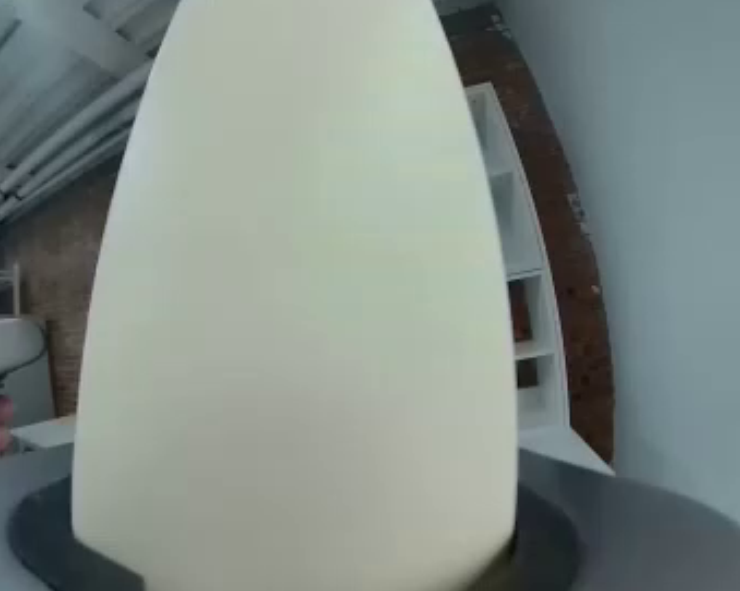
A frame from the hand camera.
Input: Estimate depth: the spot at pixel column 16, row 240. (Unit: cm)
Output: Approximately 199.2 centimeters.
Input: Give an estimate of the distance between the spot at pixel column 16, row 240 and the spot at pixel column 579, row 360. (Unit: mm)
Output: Approximately 4295 millimeters.
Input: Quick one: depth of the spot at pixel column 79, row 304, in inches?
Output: Approximately 69.9 inches.
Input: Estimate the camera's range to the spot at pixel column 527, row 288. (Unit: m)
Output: Approximately 1.230 meters.
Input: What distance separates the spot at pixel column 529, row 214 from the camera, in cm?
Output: Approximately 102.0 centimeters.
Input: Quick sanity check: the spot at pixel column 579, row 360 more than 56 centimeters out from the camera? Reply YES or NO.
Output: YES.
